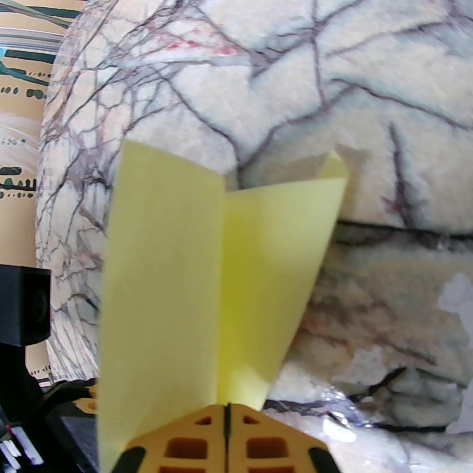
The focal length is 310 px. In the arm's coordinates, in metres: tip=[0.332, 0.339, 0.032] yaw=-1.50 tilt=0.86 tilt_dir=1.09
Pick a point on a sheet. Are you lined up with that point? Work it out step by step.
Sheet: at (170, 277)
Going straight down, the gripper lands at: (237, 393)
Error right in the image ≈ -0.005 m
Error up in the image ≈ 0.040 m
Image right, in the arm's axes = (cos(yaw), sin(yaw)) = (cos(-1.50), sin(-1.50)) = (0.071, -0.997)
Image up, in the arm's axes = (-sin(yaw), cos(yaw)) = (0.997, 0.071)
Move = error right × image right + error up × image up = -0.005 × (0.071, -0.997) + 0.040 × (0.997, 0.071) = (0.040, 0.008) m
New position = tip + move = (0.332, 0.339) + (0.040, 0.008) = (0.372, 0.347) m
Distance to move = √(0.040² + 0.008²) = 0.041 m
Lined up (within 0.02 m)? 0.041 ≥ 0.02, so no
